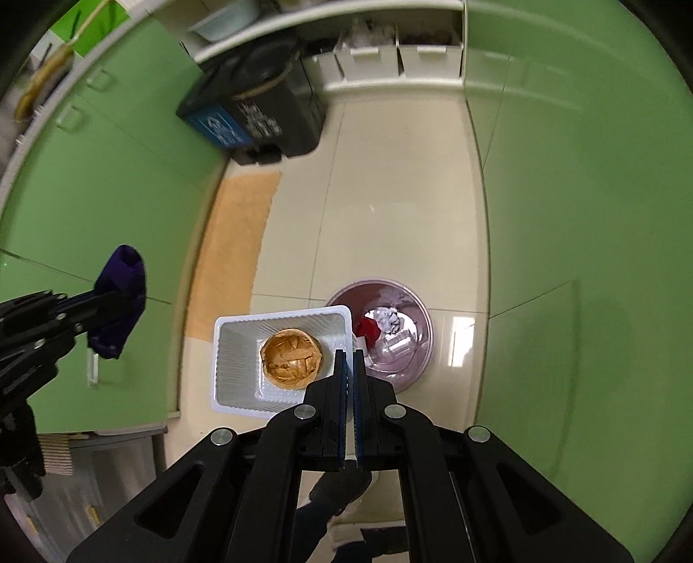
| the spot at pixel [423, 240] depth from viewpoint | 66.6 cm. |
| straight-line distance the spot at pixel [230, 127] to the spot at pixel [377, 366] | 82.6 cm. |
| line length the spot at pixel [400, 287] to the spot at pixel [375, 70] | 79.5 cm. |
